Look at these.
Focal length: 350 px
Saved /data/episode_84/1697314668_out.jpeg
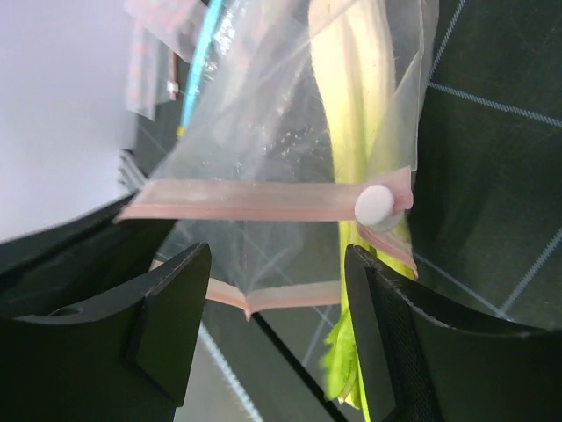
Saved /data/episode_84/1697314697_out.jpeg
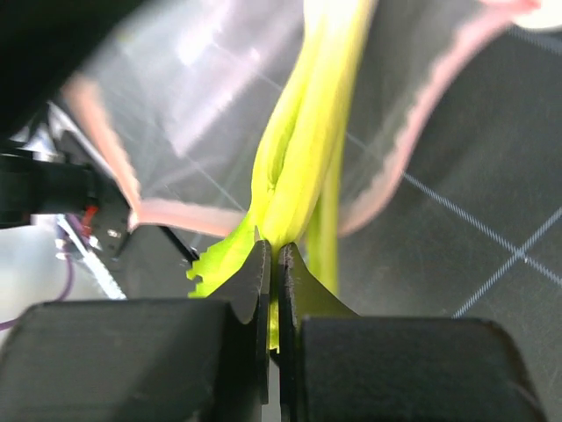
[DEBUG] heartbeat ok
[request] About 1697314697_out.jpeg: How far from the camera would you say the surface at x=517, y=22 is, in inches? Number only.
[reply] 8.1
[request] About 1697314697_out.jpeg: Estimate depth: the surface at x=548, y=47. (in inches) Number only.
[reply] 7.9
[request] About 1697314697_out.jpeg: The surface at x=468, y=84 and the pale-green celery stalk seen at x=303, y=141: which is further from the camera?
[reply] surface at x=468, y=84
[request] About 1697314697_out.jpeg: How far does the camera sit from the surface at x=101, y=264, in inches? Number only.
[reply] 16.9
